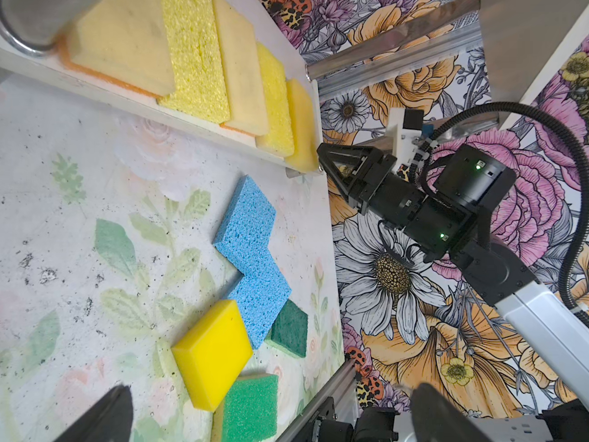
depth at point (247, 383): 35.5 centimeters
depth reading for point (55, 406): 19.1 centimeters
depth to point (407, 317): 79.9 centimeters
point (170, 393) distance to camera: 27.8 centimeters
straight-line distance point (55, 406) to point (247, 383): 20.4 centimeters
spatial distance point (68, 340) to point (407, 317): 76.2 centimeters
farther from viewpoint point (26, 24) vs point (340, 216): point (340, 216)
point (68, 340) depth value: 20.4 centimeters
